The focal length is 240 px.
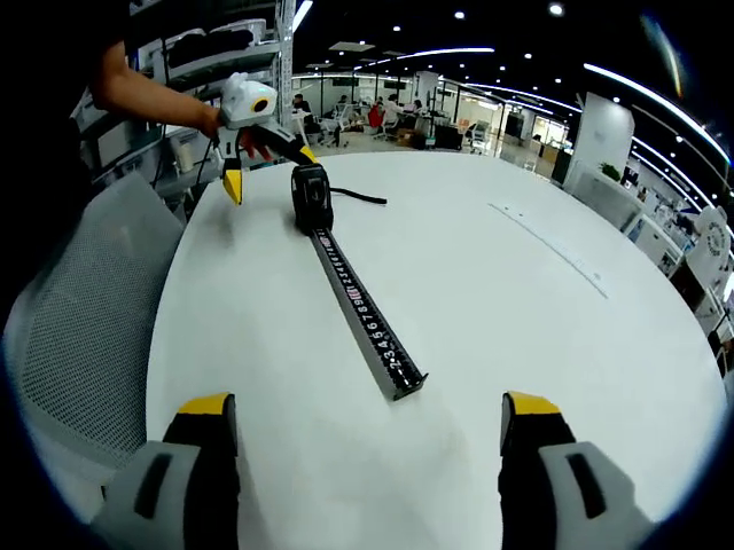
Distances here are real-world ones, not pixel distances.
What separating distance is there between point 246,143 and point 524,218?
1.758 feet

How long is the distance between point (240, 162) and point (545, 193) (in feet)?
2.692

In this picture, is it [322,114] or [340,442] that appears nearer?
[340,442]

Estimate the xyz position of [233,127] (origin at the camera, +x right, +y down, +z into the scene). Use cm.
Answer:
(-19.6, -22.1, 24.9)

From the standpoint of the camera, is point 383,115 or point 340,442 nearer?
point 340,442

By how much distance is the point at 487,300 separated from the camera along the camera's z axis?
0.778ft

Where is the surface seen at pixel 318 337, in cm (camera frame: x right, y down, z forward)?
(-4.5, 4.6, 19.9)

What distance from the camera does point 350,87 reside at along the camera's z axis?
14.704 ft

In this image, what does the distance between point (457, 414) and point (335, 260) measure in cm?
19.3

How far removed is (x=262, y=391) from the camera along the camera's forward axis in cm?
15.8

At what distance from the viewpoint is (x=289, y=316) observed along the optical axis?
213mm

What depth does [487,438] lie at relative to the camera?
0.135 meters

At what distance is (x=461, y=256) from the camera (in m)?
0.295

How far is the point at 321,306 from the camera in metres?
0.224

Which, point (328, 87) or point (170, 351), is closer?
point (170, 351)

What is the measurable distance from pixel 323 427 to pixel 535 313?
0.785ft

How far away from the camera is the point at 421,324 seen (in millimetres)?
213

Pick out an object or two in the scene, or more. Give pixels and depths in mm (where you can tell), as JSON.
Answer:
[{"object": "white power strip", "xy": [556, 248], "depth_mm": 338}, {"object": "blade", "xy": [365, 311], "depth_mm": 208}, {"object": "mesh chair", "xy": [69, 344]}, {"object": "hook", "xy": [407, 386], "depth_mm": 154}, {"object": "black tape measure case", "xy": [311, 196], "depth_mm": 286}]
